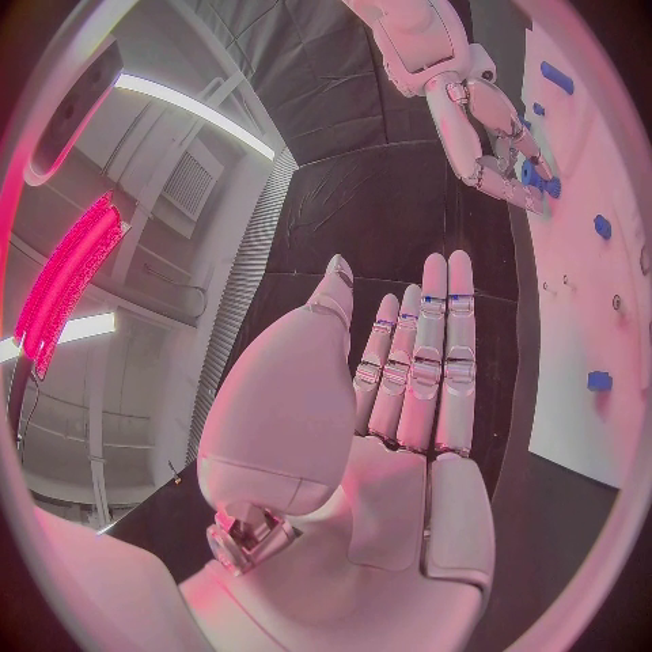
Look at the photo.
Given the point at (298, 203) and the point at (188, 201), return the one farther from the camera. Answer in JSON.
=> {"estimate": "point at (188, 201)"}
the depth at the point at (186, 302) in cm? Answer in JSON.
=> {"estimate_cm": 143}
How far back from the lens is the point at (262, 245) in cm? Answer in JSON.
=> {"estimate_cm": 121}
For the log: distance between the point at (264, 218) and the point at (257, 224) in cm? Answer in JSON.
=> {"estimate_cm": 7}
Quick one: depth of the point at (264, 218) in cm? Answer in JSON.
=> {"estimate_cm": 130}
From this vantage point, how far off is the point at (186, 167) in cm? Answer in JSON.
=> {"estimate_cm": 127}
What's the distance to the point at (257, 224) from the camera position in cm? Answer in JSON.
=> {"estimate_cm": 132}
